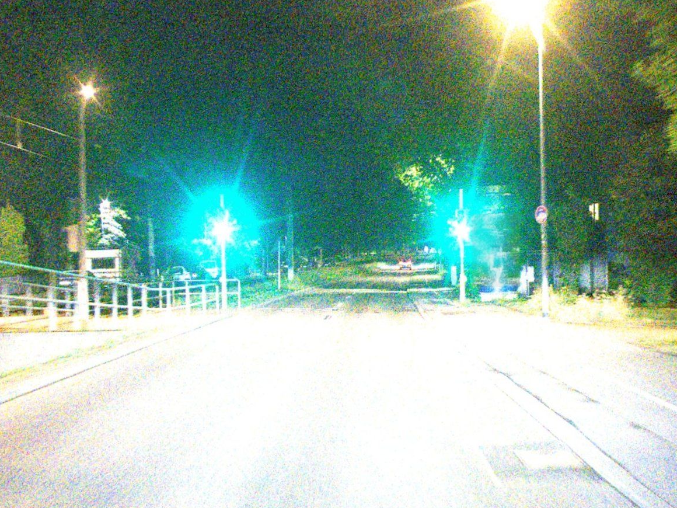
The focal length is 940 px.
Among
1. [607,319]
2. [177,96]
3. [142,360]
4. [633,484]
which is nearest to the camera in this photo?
[633,484]

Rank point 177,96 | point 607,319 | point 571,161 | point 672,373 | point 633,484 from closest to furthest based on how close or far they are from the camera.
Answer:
1. point 633,484
2. point 672,373
3. point 607,319
4. point 571,161
5. point 177,96

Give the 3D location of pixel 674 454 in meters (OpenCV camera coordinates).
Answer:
(2.66, 1.51, 7.36)

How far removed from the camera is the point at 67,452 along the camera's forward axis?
780 centimetres

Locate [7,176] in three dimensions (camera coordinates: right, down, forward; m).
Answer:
(-14.63, -3.29, 42.24)

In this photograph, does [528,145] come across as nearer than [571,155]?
Yes

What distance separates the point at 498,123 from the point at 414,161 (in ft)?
16.3

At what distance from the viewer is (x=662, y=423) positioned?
8573mm

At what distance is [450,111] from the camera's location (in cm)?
5213

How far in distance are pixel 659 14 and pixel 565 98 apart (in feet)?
155

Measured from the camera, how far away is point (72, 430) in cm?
888

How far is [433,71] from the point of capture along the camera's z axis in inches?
2089

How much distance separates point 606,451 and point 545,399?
2652mm

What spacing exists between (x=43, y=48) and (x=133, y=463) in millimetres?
38333

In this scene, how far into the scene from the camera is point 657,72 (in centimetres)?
1123

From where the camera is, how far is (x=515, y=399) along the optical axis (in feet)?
36.0

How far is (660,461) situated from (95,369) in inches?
360

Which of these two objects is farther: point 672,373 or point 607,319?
point 607,319

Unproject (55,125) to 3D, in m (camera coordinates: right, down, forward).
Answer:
(-12.65, -5.48, 42.69)

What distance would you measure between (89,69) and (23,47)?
3.10 m

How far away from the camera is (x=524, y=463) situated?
7.45 metres

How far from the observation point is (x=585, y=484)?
6.65 meters

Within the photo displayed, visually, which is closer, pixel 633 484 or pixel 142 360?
pixel 633 484
